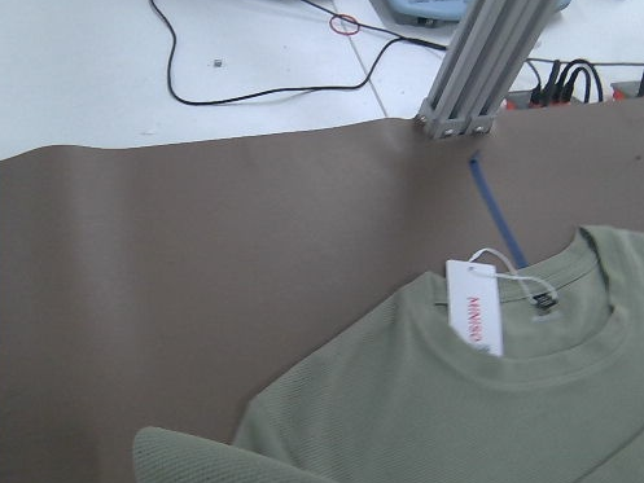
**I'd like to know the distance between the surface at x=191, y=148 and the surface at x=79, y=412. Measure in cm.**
Approx. 23.1 cm.

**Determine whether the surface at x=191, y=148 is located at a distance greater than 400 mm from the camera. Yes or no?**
Yes.

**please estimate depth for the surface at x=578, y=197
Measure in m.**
Approx. 0.555 m.

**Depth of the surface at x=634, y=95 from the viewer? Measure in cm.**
Approx. 80.3 cm.

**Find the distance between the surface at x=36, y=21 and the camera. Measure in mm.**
Approx. 715 mm.

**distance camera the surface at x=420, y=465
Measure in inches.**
Approx. 15.2 in.

